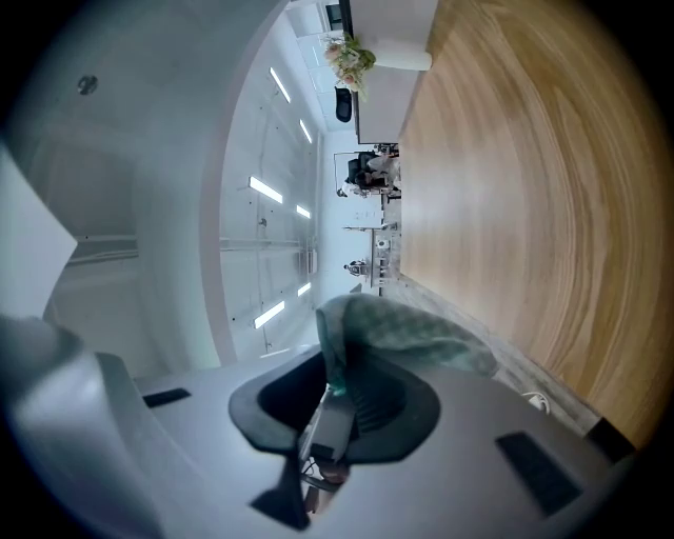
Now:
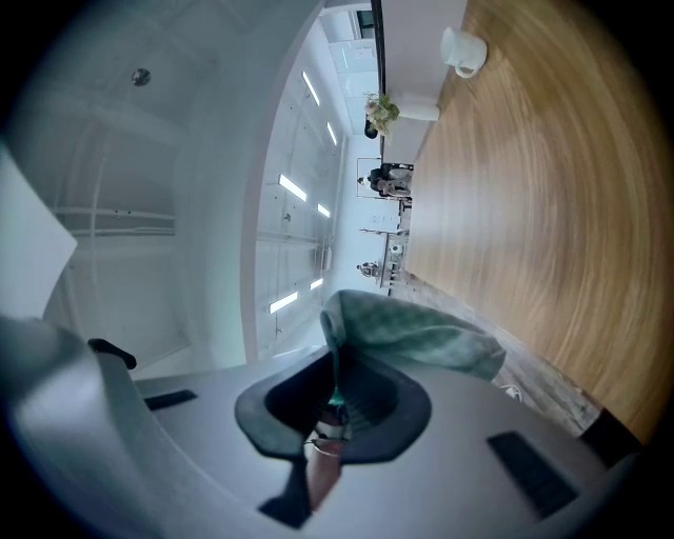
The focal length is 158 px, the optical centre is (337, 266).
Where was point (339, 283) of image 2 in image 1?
[328, 286]
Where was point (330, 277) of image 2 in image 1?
[317, 280]
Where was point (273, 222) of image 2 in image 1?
[248, 229]
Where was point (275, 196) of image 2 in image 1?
[249, 201]
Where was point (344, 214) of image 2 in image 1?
[326, 213]
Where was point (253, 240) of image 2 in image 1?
[216, 254]
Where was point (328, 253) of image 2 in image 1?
[312, 255]
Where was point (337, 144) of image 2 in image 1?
[312, 142]
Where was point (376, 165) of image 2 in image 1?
[353, 157]
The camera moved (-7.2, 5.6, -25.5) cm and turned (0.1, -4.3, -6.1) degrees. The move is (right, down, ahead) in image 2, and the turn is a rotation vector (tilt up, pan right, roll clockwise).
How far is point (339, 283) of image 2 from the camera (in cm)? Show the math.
In image 1: (328, 286)
Lens distortion: small
Without the rotation = (328, 286) rotated by (-0.1, 4.3, 6.1) degrees = (338, 286)
Disparity in y = 286 − 283 = 3 px, too small to triangulate
Depth by eye ≈ 569.4 cm
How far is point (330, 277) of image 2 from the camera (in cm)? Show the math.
In image 1: (317, 280)
Lens distortion: small
Without the rotation = (317, 280) rotated by (-0.1, 4.3, 6.1) degrees = (328, 279)
Disparity in x = 328 − 330 = -2 px, too small to triangulate
Depth by eye ≈ 573.4 cm
